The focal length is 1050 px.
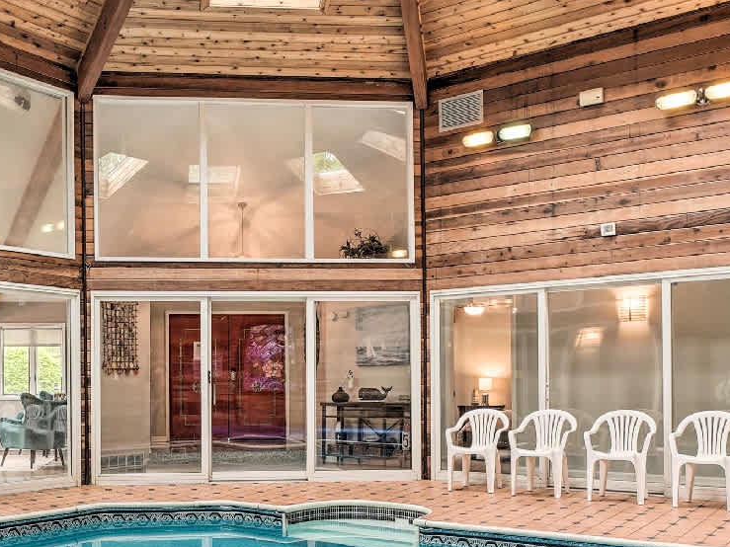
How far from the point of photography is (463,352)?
1033cm

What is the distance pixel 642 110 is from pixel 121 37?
4531 millimetres

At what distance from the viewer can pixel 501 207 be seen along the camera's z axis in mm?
10082

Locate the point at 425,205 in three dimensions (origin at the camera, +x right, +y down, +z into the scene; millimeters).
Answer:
(544, -654, 10464)

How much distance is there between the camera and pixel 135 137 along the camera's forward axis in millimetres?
9913

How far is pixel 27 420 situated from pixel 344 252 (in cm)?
343

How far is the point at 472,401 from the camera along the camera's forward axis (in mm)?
10288

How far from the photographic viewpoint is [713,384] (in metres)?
9.24

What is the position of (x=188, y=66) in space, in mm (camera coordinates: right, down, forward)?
(-1674, -1970, 9837)

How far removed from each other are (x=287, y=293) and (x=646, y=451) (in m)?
3.34

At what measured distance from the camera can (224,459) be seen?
32.4ft

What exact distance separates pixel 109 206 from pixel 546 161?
4.01 m

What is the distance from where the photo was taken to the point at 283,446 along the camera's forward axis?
1003 centimetres

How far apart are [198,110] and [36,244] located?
2.10 m

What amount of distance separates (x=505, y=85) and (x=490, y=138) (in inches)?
20.6

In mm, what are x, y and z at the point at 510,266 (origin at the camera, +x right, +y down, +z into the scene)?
(1272, -66, 10020)

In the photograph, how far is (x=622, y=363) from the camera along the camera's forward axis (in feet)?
31.5

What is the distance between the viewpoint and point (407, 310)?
1040 centimetres
